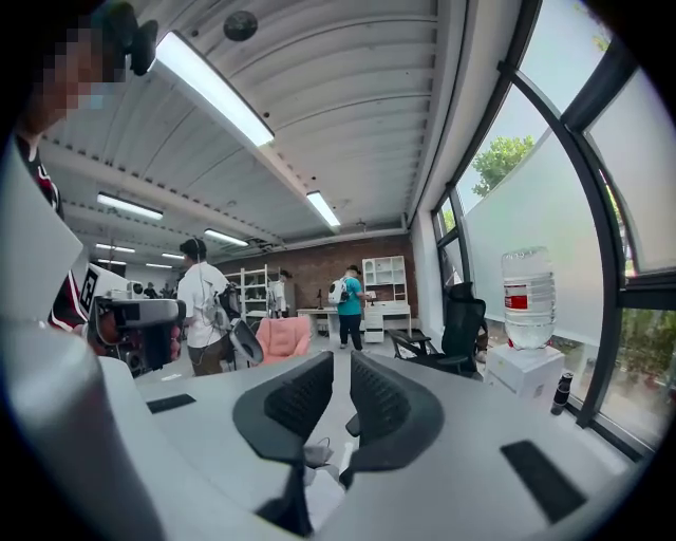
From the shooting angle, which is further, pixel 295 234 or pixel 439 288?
pixel 295 234

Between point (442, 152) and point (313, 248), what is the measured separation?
13.303 ft

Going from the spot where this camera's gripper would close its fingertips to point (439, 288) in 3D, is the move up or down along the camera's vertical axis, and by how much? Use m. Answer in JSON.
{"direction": "down", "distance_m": 0.262}

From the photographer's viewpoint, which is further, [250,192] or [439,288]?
[439,288]

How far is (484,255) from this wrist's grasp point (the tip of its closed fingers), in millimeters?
2244

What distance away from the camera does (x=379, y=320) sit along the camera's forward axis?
365.8 cm

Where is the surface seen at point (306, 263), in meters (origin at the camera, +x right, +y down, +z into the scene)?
(-1.074, -0.293, 4.894)

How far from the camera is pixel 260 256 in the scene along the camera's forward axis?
5.336m

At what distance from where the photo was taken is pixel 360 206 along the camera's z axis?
3.410 meters

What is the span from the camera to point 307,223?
4137 millimetres

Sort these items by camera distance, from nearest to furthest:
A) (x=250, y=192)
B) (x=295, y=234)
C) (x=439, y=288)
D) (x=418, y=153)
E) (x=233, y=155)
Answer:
(x=233, y=155), (x=418, y=153), (x=250, y=192), (x=439, y=288), (x=295, y=234)

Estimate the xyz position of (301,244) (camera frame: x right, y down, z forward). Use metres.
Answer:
(-1.219, -0.872, 4.771)

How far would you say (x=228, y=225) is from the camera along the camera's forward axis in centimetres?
329.8

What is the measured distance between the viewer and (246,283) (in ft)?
16.806

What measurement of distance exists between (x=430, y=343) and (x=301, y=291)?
12.353 ft

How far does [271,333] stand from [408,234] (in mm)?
4070

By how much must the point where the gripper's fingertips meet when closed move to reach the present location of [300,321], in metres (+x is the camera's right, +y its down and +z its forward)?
(-0.572, 0.636, 2.068)

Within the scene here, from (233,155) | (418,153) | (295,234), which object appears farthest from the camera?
(295,234)

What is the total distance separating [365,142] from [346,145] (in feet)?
0.809

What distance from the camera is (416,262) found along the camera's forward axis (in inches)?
152.51

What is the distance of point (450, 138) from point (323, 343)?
14.297 feet

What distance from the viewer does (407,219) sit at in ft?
12.918

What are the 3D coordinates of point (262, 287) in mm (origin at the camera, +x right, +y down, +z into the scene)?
(-2601, 490, 4949)

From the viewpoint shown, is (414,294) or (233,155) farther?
(414,294)

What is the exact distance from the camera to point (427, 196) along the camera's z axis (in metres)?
2.428

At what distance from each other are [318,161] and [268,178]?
2.862 feet

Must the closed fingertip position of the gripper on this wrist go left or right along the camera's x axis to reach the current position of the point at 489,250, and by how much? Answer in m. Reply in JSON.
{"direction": "right", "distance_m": 1.681}
